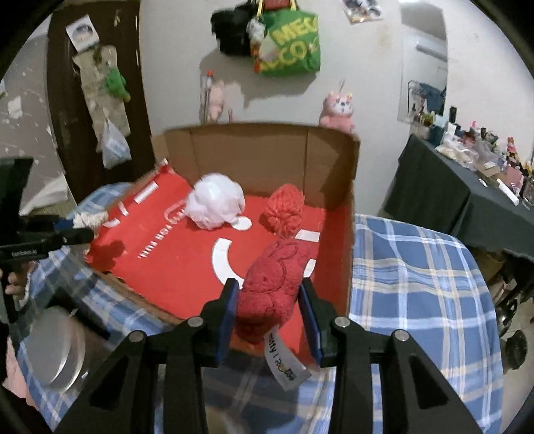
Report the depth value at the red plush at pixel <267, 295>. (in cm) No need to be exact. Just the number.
10
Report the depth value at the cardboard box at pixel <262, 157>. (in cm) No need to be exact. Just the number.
32
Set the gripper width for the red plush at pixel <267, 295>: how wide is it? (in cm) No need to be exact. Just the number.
3
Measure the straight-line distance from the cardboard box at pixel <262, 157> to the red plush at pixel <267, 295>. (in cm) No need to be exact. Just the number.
26
